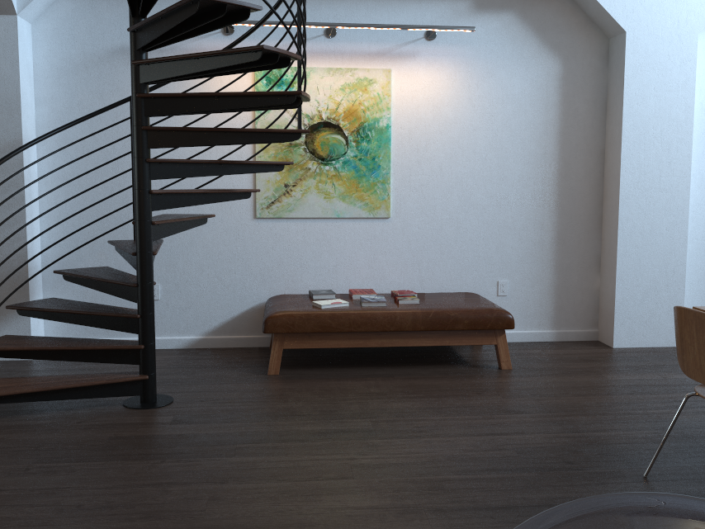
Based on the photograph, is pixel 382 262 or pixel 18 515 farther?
pixel 382 262

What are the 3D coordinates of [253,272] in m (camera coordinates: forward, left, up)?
(5.97, 0.81, -0.07)

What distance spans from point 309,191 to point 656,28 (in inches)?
120

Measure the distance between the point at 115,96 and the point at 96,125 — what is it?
261 millimetres

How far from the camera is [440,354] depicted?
19.0 ft

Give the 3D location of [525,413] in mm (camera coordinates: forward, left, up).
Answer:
(4322, -1023, -878)

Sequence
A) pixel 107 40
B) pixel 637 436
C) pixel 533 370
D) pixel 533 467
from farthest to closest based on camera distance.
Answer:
pixel 107 40 → pixel 533 370 → pixel 637 436 → pixel 533 467

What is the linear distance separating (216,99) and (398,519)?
2.53 metres

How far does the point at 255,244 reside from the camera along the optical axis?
5.95 m

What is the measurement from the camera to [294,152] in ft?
19.3

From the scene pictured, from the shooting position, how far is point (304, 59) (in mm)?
4358

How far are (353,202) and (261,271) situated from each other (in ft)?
3.08

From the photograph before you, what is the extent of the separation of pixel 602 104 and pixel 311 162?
2477 mm

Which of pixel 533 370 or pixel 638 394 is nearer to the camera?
pixel 638 394

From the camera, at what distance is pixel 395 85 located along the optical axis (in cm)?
591

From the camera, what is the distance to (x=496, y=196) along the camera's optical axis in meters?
6.09

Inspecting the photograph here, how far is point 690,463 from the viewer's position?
3.55m

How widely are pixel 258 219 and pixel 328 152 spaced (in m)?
0.78

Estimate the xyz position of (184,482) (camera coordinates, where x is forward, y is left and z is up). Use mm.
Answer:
(3328, 759, -985)

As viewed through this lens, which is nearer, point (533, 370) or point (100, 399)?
point (100, 399)

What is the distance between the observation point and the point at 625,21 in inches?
225

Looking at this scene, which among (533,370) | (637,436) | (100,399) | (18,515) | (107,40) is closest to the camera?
(18,515)

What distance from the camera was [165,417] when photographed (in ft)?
13.9
